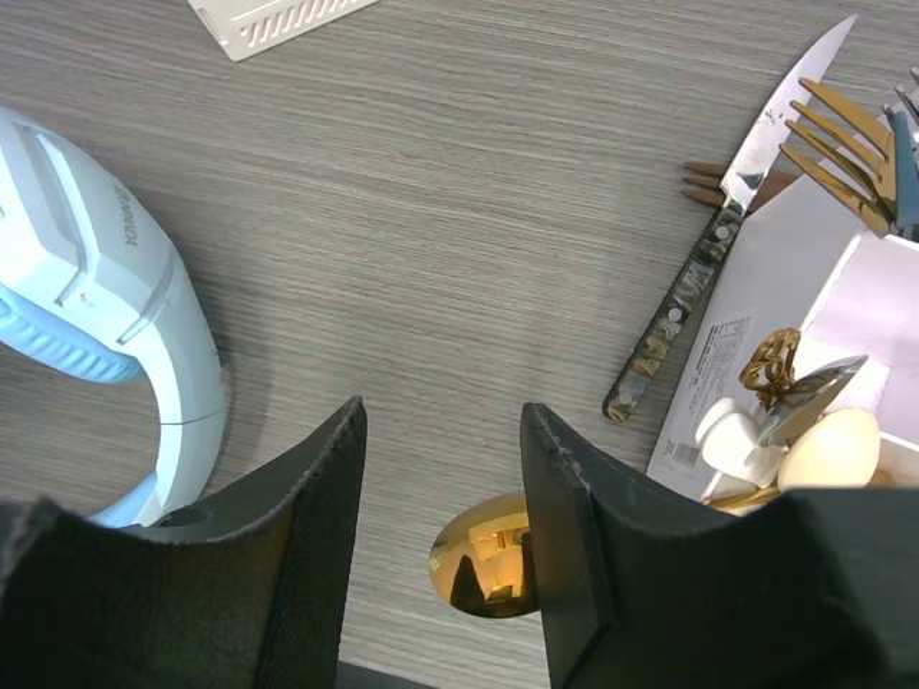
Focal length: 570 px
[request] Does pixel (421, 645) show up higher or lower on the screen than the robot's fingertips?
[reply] lower
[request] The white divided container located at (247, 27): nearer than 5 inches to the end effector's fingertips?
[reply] no
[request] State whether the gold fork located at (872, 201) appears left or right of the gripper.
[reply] right
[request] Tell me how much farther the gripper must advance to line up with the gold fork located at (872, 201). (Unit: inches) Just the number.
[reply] 1.6
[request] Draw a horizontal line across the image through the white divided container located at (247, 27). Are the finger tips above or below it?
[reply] below
